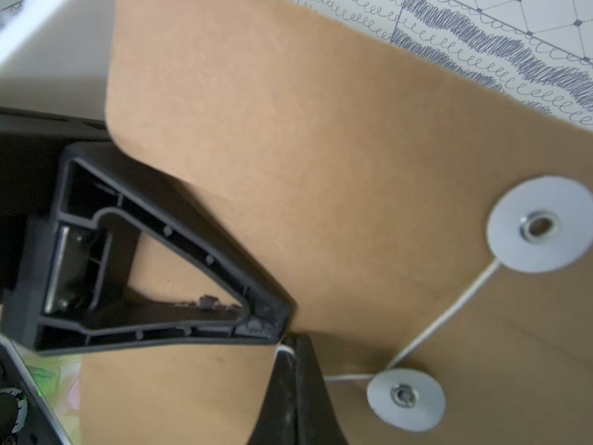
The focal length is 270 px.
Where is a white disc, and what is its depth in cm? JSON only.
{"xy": [543, 228], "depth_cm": 6.8}
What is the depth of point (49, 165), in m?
0.072
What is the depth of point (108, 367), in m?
0.114
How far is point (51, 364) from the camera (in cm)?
41.7
